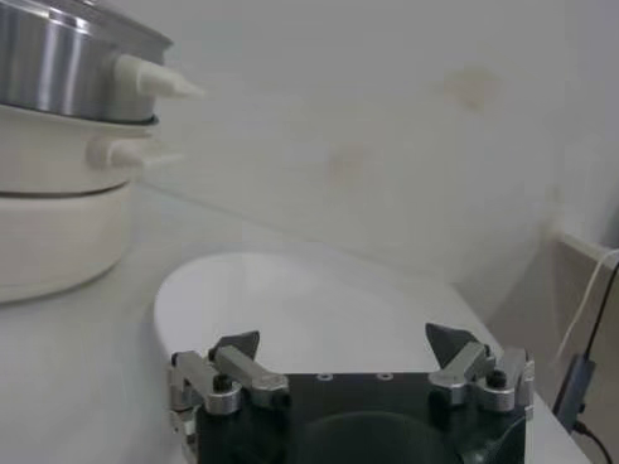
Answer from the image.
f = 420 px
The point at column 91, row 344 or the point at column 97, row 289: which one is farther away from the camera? Of the pair the point at column 91, row 344 and the point at column 97, row 289, the one farther out is the point at column 97, row 289.
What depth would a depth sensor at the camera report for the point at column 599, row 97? The camera sees the point at column 599, row 97 at a depth of 66.0 cm.
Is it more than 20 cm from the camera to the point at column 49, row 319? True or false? true
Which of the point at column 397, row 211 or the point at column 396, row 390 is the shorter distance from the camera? In the depth comparison of the point at column 397, row 211 and the point at column 396, row 390, the closer one is the point at column 396, row 390.
